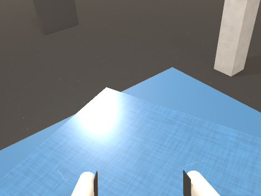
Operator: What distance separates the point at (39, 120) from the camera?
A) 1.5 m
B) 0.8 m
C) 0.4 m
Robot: A) 1.5 m
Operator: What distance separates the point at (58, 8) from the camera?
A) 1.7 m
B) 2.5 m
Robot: B) 2.5 m
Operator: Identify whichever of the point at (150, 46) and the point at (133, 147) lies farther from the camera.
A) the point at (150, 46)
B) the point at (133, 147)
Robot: A) the point at (150, 46)
